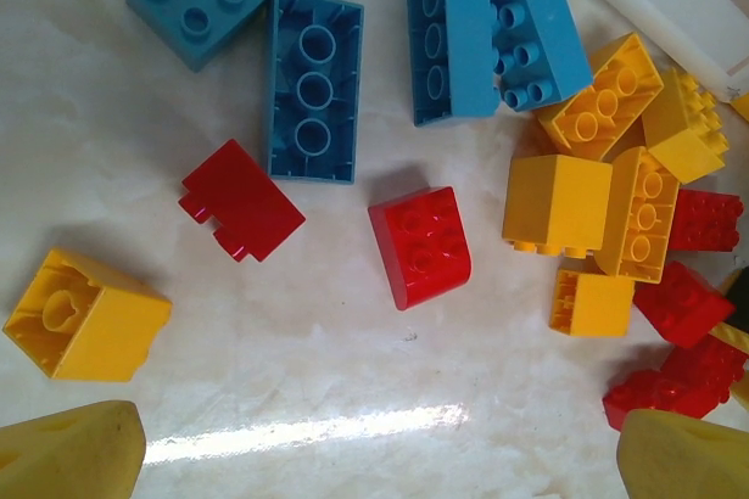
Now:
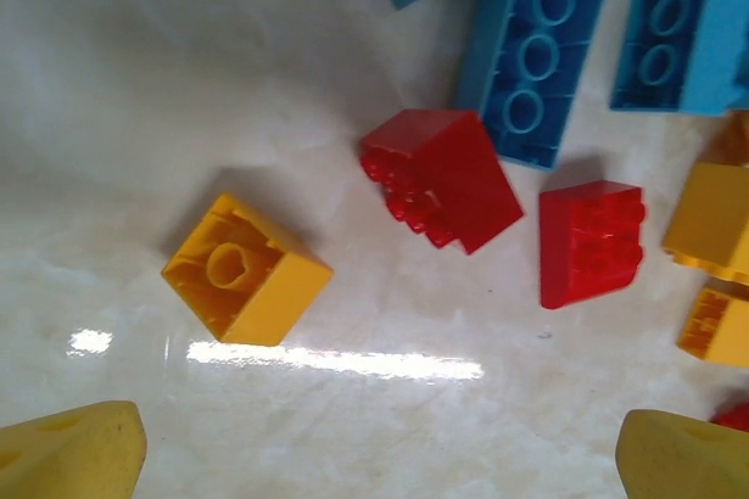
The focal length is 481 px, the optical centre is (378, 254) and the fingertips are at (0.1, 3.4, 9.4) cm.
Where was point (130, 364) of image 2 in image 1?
out of view
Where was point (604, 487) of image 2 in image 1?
[517, 480]
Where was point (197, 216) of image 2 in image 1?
[33, 272]
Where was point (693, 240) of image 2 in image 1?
[522, 227]
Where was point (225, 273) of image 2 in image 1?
[57, 318]
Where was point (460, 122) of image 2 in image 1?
[223, 150]
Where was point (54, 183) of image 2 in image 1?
out of view
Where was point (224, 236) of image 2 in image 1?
[61, 287]
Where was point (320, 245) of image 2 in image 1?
[165, 284]
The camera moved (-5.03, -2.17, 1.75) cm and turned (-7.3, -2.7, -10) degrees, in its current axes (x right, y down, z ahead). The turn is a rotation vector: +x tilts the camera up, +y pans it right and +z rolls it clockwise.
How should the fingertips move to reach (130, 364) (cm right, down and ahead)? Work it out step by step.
In image 1: out of view, so can't triangulate
Depth by eye ≈ 15.5 cm
Right of the camera = (x - centre x) · depth / focal length = (130 - 378) · 15.5 / 481 = -8.0 cm
Down from the camera = (y - centre y) · depth / focal length = (364 - 254) · 15.5 / 481 = 3.5 cm
From the fingertips = (right, down, depth) - fingertips = (-8.0, 3.5, 15.5) - (0.1, 3.4, 9.4) = (-8.1, 0.1, 6.1) cm
Would the fingertips close on that exact spot? no
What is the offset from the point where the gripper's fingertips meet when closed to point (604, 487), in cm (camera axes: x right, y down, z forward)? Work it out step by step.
In image 1: (517, 480)
Lens distortion: small
With the camera's turn undone = (517, 480) rotated by (7.3, 2.7, 10) degrees = (499, 433)
Disparity in x = 499 - 604 = -105 px
Pixels from centre = 499 - 378 = 121 px
Depth = (focal length · move right - pixels from centre · move ahead) / disparity = (481 · (-5.03) - 121 · 1.75) / (-105) = (-2419.43 - 211.75) / (-105) = -2631.18 / (-105) = 25.1 cm
Right of the camera ≈ 11.9 cm
Down from the camera ≈ 12.3 cm
From the fingertips = (right, down, depth) - fingertips = (11.9, 12.3, 25.1) - (0.1, 3.4, 9.4) = (11.8, 8.9, 15.7) cm
Would the fingertips close on that exact spot? no
